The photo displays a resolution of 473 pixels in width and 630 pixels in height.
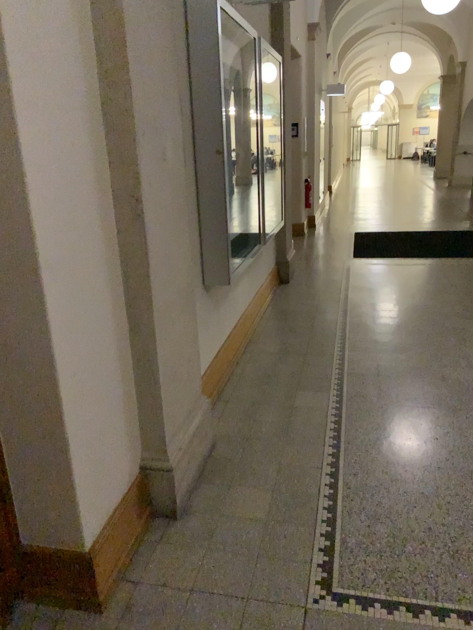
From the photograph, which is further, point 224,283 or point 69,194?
point 224,283

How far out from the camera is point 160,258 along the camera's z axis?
208 centimetres

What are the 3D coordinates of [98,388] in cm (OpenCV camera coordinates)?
(-48, 28, 185)

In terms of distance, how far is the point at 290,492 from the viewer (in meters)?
2.34

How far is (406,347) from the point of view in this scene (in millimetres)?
3871

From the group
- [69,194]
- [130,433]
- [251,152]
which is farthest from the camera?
[251,152]

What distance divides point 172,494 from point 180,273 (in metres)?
0.94

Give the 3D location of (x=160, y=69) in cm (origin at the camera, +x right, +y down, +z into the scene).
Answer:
(-28, -90, 198)

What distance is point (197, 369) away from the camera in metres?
2.80

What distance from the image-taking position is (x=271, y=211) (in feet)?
15.8

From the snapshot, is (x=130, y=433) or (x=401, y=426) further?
(x=401, y=426)

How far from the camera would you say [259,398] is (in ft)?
10.5

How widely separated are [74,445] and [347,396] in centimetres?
191

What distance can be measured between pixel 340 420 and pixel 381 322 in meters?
1.69

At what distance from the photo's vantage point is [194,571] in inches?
75.6

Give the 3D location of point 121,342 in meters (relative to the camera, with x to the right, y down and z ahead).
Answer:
(-0.44, 0.13, 2.00)

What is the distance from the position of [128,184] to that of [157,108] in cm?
34

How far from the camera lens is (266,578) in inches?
73.5

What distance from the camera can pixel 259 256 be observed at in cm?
448

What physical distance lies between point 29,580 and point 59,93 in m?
1.61

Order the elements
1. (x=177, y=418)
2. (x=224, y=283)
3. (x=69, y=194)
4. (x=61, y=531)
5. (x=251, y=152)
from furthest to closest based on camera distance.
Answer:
(x=251, y=152) > (x=224, y=283) > (x=177, y=418) > (x=61, y=531) > (x=69, y=194)

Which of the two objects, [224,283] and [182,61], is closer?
[182,61]

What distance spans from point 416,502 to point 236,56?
285 centimetres
